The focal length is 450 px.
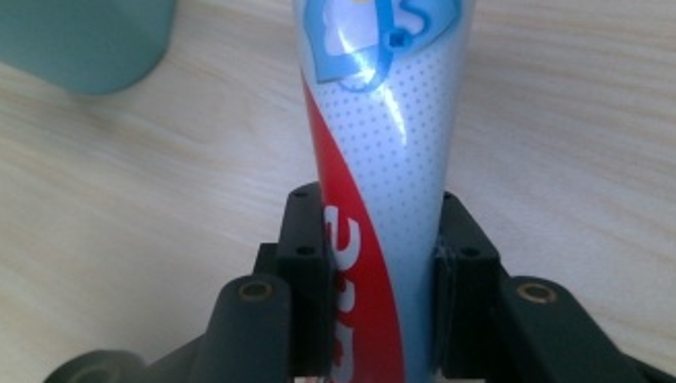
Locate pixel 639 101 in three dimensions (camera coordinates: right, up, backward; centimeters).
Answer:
(10.4, 3.1, -15.5)

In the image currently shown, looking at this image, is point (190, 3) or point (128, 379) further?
point (190, 3)

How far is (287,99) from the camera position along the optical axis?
0.181m

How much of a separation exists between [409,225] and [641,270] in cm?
10.8

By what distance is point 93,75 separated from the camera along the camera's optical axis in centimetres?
18.2

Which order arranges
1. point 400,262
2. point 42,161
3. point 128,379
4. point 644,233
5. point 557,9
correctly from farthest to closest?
point 42,161, point 557,9, point 644,233, point 400,262, point 128,379

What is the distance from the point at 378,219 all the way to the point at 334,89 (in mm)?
24

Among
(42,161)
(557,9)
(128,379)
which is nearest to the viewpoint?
(128,379)

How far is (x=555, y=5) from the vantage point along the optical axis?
0.168 m

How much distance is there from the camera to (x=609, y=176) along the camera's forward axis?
0.498 ft

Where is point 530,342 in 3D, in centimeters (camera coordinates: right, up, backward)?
(2.6, -2.1, -6.1)

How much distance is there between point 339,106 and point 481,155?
9.8cm

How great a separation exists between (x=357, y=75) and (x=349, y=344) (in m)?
0.049

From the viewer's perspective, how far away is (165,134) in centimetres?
18.9

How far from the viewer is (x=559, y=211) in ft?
0.501

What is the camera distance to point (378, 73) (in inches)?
2.96

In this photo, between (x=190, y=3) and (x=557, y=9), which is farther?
(x=190, y=3)

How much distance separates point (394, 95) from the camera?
76mm

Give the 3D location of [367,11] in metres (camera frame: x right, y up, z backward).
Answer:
(0.005, 0.029, -0.073)

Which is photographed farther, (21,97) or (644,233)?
(21,97)

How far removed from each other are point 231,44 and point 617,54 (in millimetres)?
149

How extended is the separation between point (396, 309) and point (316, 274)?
0.68 inches

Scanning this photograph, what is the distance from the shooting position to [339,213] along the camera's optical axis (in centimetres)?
8.1
